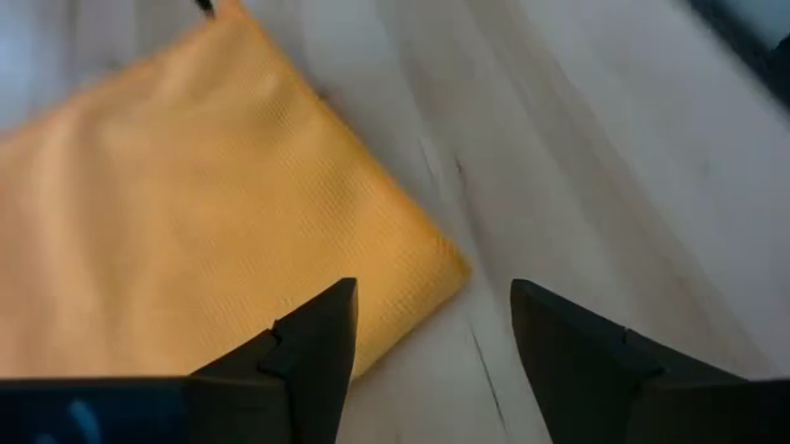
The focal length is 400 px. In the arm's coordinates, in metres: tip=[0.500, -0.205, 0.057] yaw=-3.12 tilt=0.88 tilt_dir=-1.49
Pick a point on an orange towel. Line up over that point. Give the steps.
Orange towel: at (199, 197)
Spot straight below the gripper: (435, 330)
Error right in the picture ≈ -0.100 m
Error up in the picture ≈ 0.058 m
Picture right, in the arm's axes = (cos(yaw), sin(yaw)) = (cos(-3.12), sin(-3.12)) = (-1.000, -0.022)
Picture up, in the arm's axes = (-sin(yaw), cos(yaw)) = (0.022, -1.000)
Move = error right × picture right + error up × picture up = -0.100 × (-1.000, -0.022) + 0.058 × (0.022, -1.000) = (0.101, -0.056) m
Goal = tip + move = (0.500, -0.205) + (0.101, -0.056) = (0.601, -0.261) m
Length of the move = √(0.101² + (-0.056)²) = 0.115 m
Lined up to begin with (within 0.02 m)? 0.115 ≥ 0.02, so no
